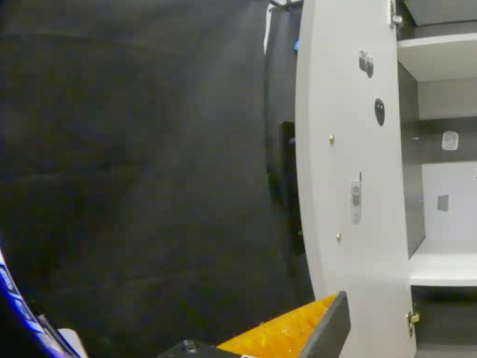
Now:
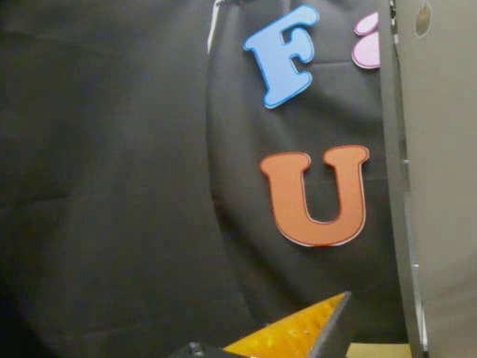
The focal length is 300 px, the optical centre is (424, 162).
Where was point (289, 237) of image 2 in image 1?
hidden
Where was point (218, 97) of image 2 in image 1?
[274, 89]
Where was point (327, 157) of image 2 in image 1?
hidden
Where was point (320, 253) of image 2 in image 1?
hidden
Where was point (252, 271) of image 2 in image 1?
[296, 236]
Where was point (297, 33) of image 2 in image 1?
hidden
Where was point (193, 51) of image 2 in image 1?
[252, 52]
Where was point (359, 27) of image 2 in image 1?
hidden
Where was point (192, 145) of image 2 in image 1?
[252, 128]
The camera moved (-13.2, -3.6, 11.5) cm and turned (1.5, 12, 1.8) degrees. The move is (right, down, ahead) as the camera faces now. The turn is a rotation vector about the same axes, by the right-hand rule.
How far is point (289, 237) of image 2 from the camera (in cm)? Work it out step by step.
Same point in image 1: hidden, so can't triangulate
Depth by eye ~ 84.9 cm
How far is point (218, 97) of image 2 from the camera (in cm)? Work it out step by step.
Same point in image 1: (274, 89)
Lens distortion: too large to triangulate
Depth by eye ~ 77.5 cm
